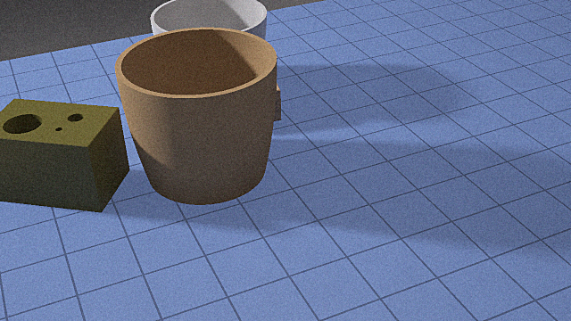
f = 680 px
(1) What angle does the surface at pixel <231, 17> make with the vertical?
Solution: around 7 deg
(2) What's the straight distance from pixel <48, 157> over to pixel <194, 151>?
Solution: around 12.0 cm
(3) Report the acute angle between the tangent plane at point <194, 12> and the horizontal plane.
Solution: around 84 deg
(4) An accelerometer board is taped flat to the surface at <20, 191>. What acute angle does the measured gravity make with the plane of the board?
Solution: around 0 deg
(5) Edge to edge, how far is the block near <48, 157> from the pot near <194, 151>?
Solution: around 0.7 cm
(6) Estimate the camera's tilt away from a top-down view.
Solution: around 56 deg
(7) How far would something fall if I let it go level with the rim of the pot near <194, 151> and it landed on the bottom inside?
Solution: around 10.2 cm
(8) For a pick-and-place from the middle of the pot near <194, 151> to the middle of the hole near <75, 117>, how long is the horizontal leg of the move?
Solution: around 10.5 cm
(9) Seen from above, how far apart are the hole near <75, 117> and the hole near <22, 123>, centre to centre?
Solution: around 4.3 cm
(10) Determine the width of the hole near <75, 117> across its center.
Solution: around 1.3 cm
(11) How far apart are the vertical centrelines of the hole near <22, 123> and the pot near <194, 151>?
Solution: around 14.8 cm
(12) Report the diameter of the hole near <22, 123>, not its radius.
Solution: around 3.2 cm
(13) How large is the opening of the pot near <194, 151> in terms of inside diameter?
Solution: around 12.2 cm
